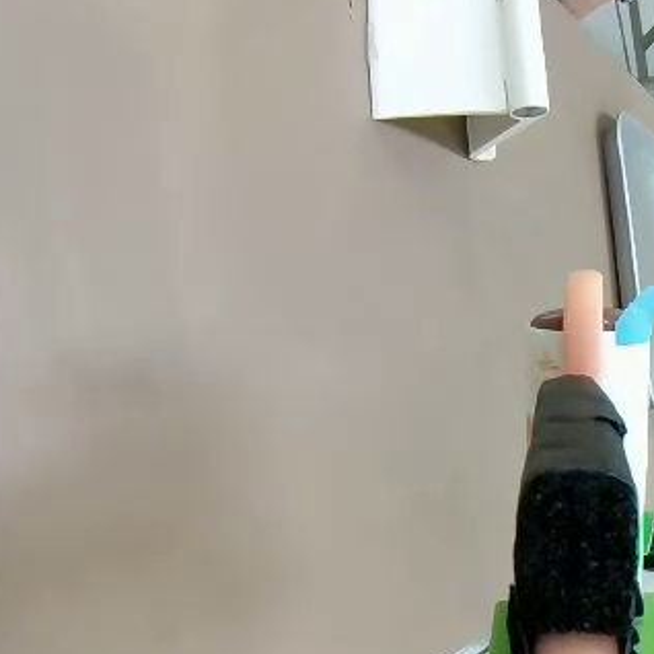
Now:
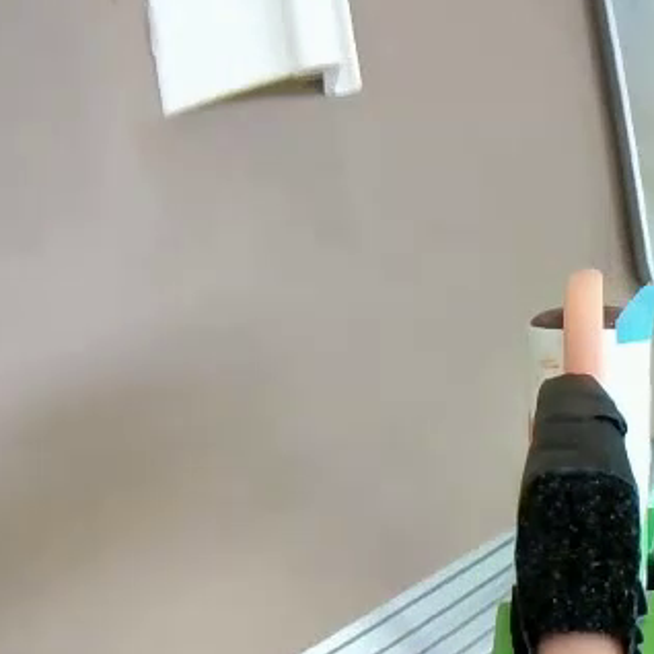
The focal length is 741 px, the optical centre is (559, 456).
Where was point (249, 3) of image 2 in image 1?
[468, 45]
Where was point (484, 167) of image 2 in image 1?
[547, 257]
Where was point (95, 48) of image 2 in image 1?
[332, 34]
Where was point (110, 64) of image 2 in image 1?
[340, 54]
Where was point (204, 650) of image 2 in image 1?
[347, 649]
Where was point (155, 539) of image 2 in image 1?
[323, 510]
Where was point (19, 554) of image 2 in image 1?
[202, 484]
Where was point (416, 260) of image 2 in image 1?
[511, 317]
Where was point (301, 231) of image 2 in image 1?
[447, 260]
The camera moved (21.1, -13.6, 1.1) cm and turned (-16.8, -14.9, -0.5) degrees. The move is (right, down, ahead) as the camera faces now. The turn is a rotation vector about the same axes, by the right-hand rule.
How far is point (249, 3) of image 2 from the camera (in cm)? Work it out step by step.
Match in image 1: (468, 45)
Lens distortion: too large to triangulate
Depth by eye ≈ 32.4 cm
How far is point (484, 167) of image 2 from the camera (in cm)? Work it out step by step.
Match in image 1: (547, 257)
Lens distortion: too large to triangulate
Depth by eye ≈ 54.9 cm
